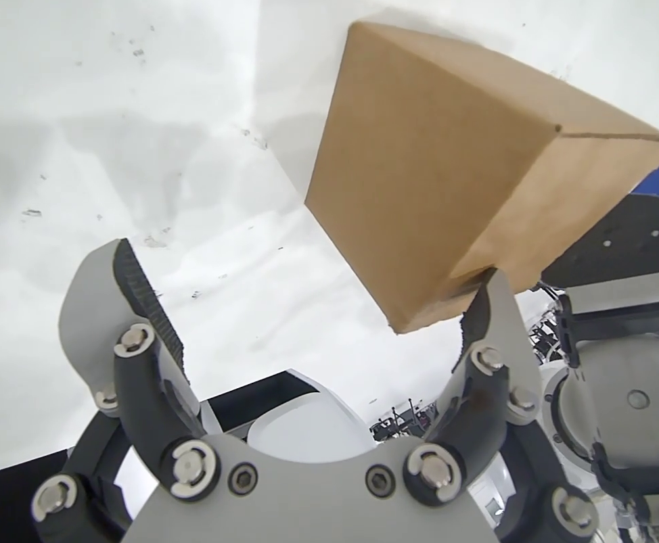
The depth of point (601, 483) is 13.7 cm.
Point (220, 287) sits 17.7 cm from the camera.
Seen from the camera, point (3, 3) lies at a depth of 6.0 cm.
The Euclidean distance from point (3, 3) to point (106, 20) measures 2.2 cm.
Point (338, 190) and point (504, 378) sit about 9.1 cm from each other.
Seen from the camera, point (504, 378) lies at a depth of 8.1 cm.
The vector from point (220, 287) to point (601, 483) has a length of 19.8 cm.
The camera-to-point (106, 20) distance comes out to 7.3 cm.
